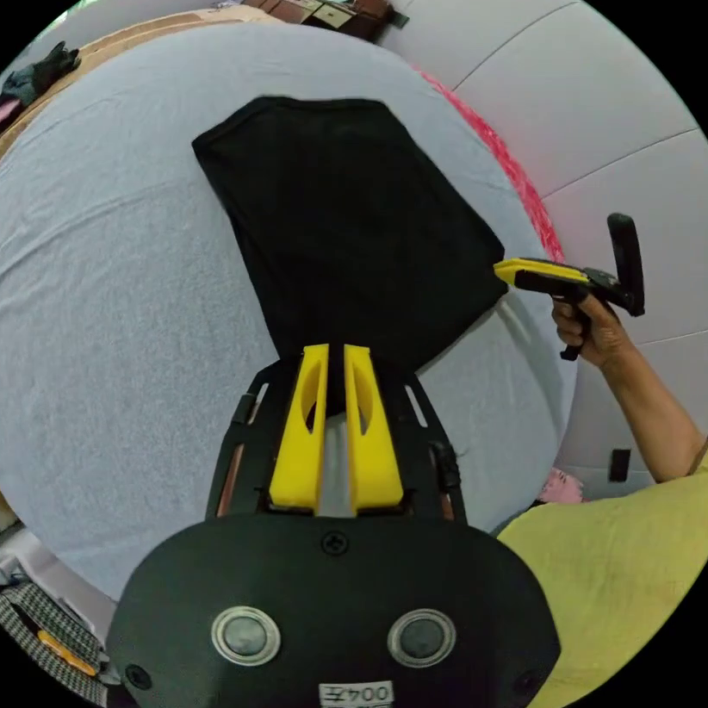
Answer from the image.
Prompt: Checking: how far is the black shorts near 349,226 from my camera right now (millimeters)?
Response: It's roughly 223 mm from the lens.

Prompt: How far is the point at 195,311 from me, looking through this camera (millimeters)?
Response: Estimated at 165 mm.

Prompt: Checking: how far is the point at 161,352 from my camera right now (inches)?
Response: About 5.9 in from the camera.

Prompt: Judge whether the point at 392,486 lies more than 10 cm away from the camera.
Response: nope

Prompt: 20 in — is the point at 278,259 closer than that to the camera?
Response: yep

